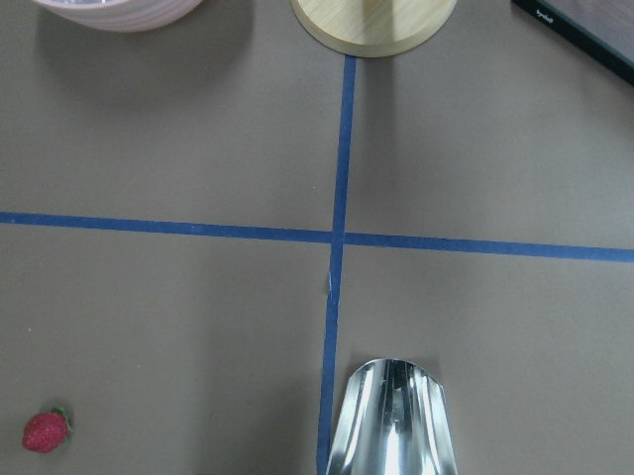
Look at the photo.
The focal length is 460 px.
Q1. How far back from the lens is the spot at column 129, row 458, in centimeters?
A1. 37.3 cm

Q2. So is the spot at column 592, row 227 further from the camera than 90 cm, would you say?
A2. No

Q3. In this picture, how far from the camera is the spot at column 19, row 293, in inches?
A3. 15.6 in

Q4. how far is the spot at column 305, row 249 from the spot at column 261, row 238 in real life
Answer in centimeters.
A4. 3.9 cm

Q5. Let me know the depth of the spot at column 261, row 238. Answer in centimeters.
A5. 38.4 cm

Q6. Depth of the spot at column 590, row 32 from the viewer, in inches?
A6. 14.5 in

